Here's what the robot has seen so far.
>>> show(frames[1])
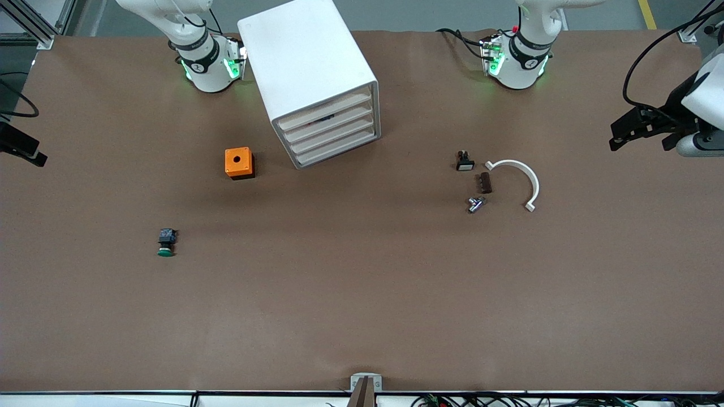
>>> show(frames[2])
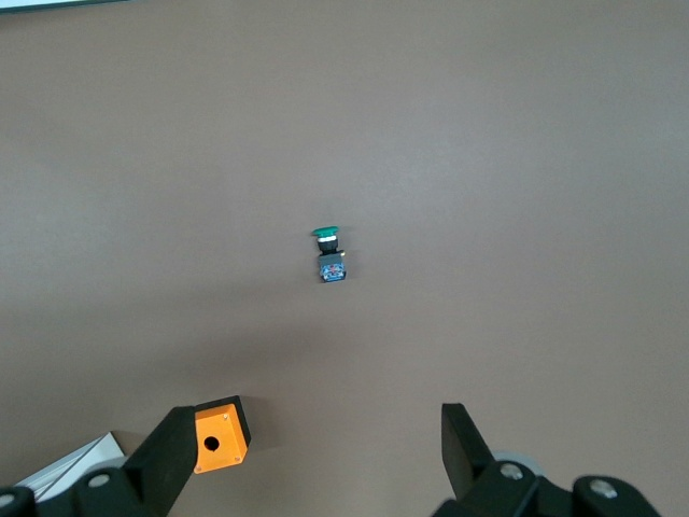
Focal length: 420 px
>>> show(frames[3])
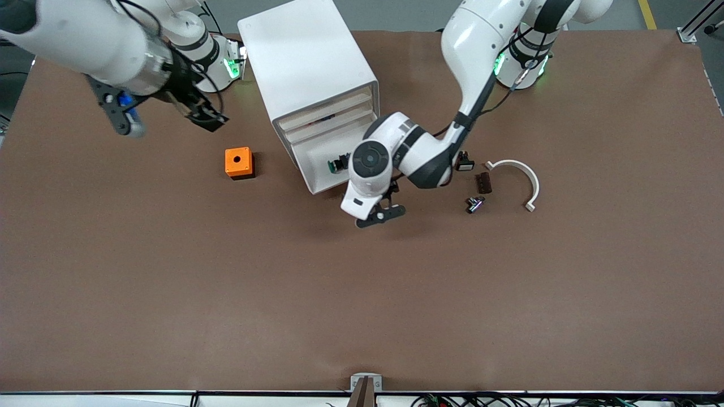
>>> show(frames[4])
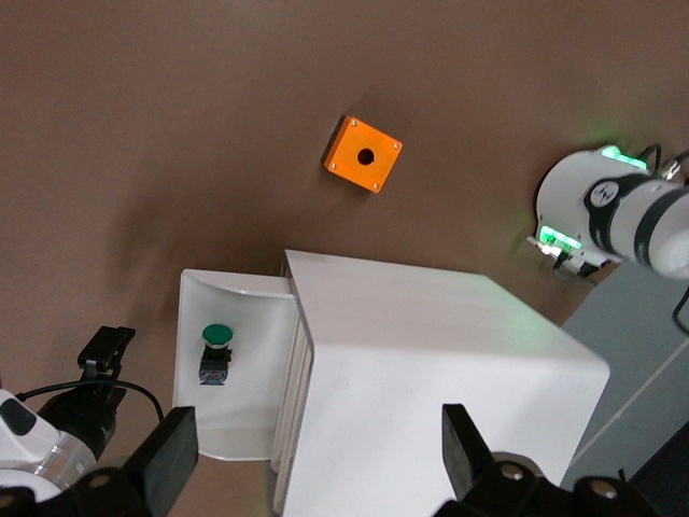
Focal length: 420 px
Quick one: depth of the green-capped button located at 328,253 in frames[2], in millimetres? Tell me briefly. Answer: Looks like 609 mm.
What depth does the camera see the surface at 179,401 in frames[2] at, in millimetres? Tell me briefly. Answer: Close to 652 mm.
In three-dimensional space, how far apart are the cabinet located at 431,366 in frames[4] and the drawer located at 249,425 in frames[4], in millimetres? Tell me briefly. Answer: Around 386 mm, point to point.
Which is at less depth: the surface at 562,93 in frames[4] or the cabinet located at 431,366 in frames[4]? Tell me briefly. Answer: Looks like the cabinet located at 431,366 in frames[4].
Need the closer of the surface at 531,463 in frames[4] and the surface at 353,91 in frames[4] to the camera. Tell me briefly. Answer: The closer one is the surface at 531,463 in frames[4].
